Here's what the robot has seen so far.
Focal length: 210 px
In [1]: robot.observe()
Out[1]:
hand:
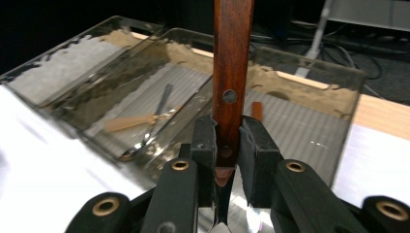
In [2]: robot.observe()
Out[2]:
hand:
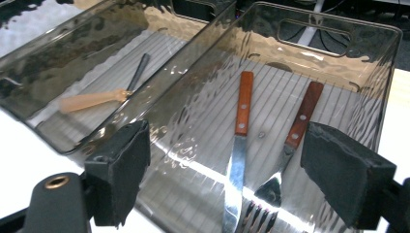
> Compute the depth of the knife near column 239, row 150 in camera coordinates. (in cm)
21.8 centimeters
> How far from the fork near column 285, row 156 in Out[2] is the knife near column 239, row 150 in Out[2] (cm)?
4.6 centimeters
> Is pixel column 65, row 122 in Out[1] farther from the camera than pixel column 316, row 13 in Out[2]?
yep
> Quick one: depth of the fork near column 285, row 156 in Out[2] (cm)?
21.1 centimeters
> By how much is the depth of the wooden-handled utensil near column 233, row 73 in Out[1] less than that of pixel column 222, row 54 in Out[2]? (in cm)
15.9 centimeters
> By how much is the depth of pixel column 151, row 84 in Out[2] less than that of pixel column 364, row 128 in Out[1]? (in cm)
10.8 centimeters
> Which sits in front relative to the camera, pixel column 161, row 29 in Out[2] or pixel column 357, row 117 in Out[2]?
pixel column 357, row 117 in Out[2]
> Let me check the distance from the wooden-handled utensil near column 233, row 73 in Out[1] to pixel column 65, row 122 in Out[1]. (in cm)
27.1 centimeters
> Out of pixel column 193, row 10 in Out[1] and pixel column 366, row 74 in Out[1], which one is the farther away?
pixel column 193, row 10 in Out[1]
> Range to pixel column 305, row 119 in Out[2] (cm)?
22.7 centimeters
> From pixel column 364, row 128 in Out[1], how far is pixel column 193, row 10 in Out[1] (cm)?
131.6 centimeters
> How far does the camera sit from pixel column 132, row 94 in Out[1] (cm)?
39.1 centimeters
